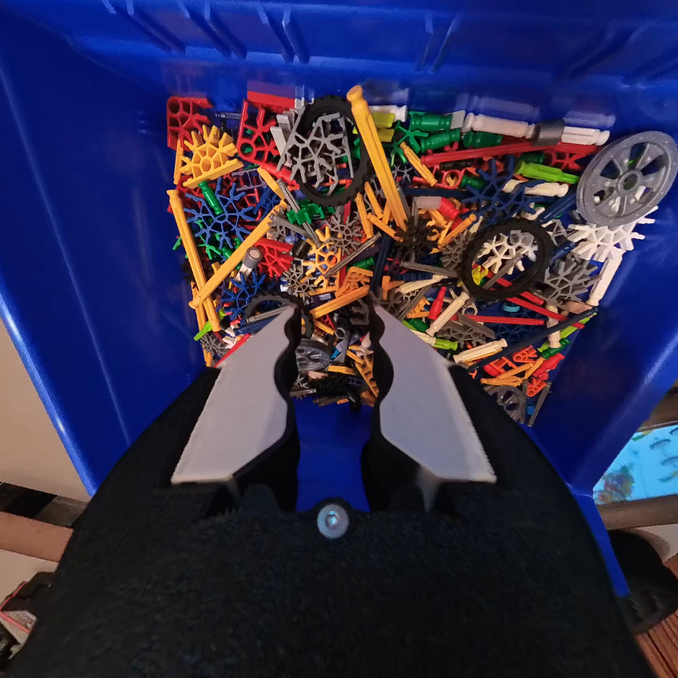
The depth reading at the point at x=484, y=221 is 14.9 centimetres.
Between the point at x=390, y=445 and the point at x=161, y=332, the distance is 17.1 centimetres.
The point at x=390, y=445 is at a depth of 6.9 centimetres.
